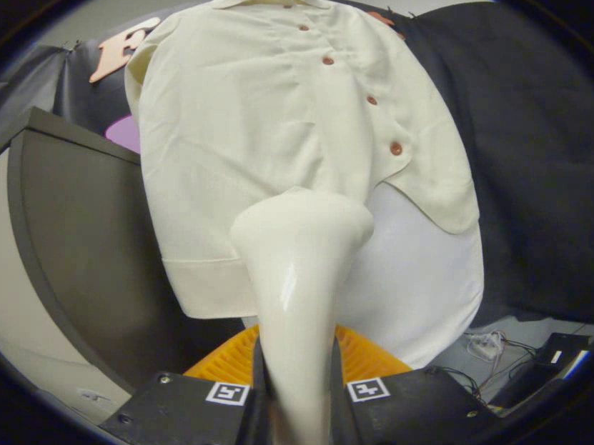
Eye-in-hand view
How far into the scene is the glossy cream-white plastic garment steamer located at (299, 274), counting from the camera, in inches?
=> around 4.6 inches
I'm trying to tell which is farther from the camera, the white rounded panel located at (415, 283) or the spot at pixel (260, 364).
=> the white rounded panel located at (415, 283)
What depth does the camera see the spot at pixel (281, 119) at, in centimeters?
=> around 21.0 centimeters
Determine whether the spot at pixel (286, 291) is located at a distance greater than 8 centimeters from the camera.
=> yes
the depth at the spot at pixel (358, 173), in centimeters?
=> around 22.0 centimeters
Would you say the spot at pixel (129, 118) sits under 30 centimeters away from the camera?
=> no
